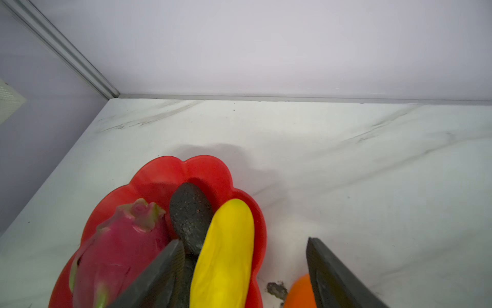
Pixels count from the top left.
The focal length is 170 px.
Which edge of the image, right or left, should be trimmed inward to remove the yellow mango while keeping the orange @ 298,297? left
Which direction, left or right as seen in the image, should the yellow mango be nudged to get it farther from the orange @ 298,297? left
